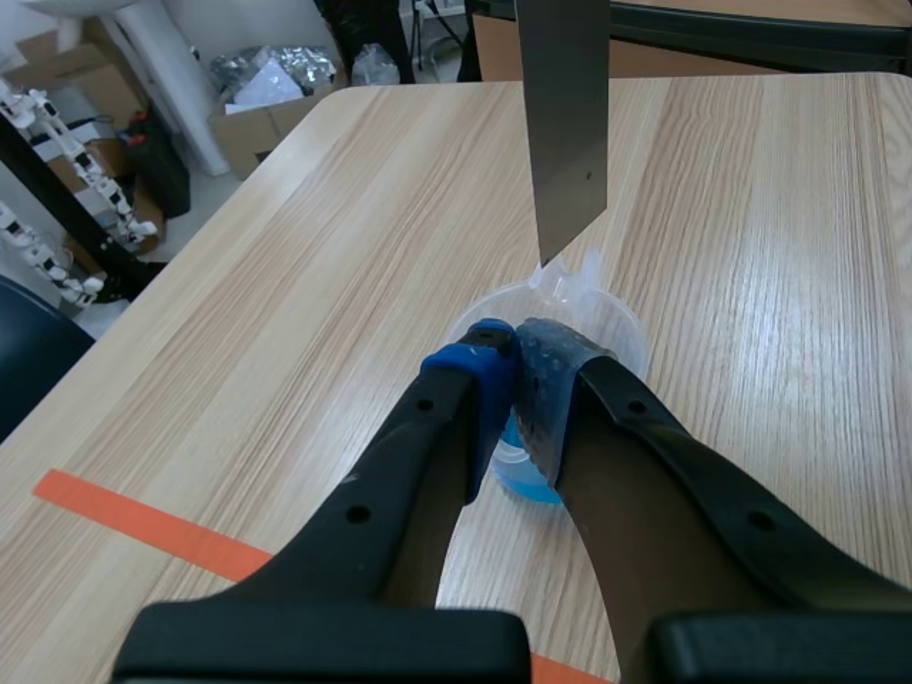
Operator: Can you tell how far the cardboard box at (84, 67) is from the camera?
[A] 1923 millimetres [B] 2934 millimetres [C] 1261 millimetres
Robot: A
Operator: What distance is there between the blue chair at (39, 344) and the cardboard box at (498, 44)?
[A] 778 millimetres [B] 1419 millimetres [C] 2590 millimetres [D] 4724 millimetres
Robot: A
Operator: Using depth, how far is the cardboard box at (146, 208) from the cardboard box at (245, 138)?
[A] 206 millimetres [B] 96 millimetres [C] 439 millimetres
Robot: C
